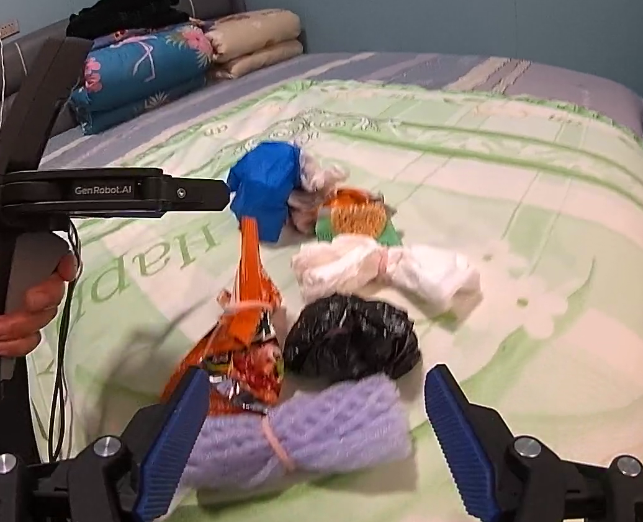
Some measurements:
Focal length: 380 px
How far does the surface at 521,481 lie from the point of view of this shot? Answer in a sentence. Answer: The surface at 521,481 sits about 2.6 inches away.
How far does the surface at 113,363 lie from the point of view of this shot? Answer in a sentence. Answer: The surface at 113,363 sits about 11.1 inches away.
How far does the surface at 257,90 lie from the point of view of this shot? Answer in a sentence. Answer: The surface at 257,90 sits about 51.6 inches away.
